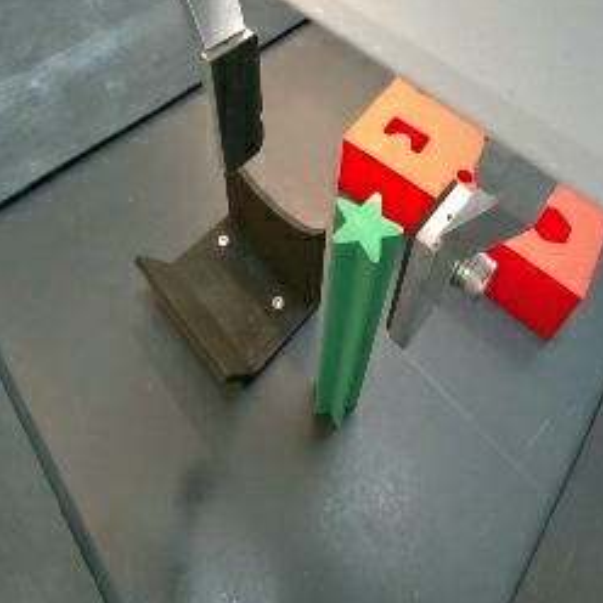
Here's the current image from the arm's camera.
(1) How far is the spot at column 234, row 132 from me, looking through this camera? Answer in inches. Format: JSON
Solution: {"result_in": 6.4}
(2) Depth estimate for the peg at column 348, row 312, please. Answer in inches. Format: JSON
Solution: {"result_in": 8.4}
(3) Depth of the fixture at column 239, row 275 from the viewer? Answer in inches. Format: JSON
Solution: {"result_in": 13.6}
